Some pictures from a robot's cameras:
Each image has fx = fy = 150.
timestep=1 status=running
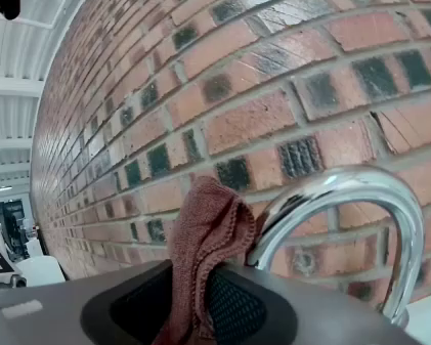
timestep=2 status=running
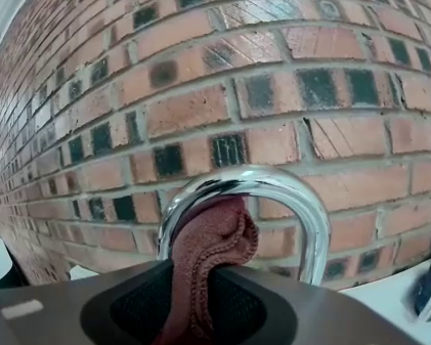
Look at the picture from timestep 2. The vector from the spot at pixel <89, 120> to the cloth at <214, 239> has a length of 28 centimeters.
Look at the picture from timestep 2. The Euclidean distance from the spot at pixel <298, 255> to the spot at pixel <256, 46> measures 28 centimeters.
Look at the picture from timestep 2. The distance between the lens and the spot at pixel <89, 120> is 21 centimeters.
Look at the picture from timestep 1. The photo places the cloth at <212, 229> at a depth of 9 centimeters.
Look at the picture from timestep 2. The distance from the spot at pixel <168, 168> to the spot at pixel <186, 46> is 17 centimeters.
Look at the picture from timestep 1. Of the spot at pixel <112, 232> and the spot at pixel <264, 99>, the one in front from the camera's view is the spot at pixel <264, 99>.
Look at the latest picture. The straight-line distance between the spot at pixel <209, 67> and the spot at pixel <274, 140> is 12 centimeters.
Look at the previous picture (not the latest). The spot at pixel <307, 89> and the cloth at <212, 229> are 18 centimeters apart.
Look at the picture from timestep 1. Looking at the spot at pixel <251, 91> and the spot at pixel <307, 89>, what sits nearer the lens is the spot at pixel <307, 89>.
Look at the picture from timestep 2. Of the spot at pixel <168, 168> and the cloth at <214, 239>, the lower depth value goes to the cloth at <214, 239>.
